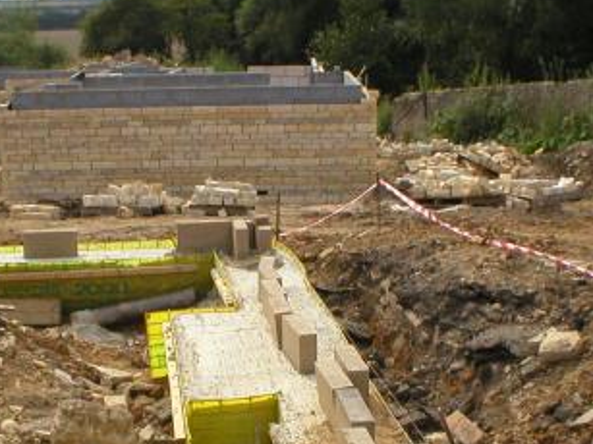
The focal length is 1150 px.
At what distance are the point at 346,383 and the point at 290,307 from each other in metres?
2.23

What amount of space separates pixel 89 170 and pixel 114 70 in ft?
37.8

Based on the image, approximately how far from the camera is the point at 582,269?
29.0 feet

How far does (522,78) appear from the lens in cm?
2792

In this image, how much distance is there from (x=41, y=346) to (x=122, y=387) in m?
0.77

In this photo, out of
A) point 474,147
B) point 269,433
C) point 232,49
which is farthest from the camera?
point 232,49

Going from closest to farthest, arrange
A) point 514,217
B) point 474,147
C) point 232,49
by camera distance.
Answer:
point 514,217 < point 474,147 < point 232,49

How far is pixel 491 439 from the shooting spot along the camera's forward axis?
23.2ft

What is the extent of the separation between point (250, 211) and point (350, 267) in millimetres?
3172

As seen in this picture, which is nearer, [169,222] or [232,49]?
[169,222]

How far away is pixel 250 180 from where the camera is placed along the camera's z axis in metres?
16.1

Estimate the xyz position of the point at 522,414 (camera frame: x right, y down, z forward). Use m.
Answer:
(1.40, 1.19, 7.11)

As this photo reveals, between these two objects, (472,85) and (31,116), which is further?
(472,85)

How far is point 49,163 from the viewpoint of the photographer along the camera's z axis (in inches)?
632

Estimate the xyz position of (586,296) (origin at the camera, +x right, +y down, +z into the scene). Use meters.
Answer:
(2.07, 0.53, 8.28)

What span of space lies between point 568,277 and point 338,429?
3.22 metres

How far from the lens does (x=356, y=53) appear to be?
1353 inches

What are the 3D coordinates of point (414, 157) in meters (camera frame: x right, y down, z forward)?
(2.01, -1.10, 19.80)

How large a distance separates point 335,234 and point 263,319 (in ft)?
12.2

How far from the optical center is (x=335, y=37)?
34844 millimetres

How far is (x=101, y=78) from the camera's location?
20009 millimetres

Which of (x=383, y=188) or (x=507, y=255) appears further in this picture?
(x=383, y=188)

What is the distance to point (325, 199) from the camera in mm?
15958
